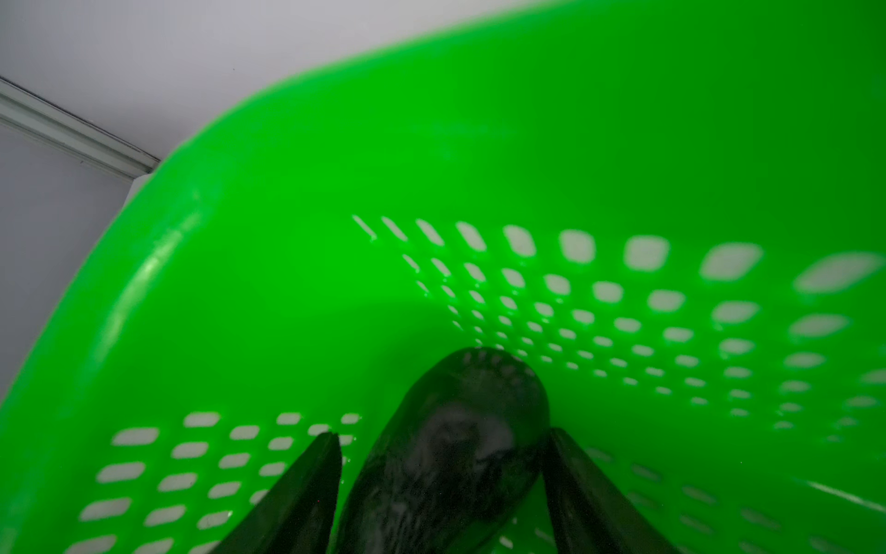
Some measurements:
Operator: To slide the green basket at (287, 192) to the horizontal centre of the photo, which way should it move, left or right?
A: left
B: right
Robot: B
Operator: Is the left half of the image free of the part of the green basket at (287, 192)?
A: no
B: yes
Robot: A
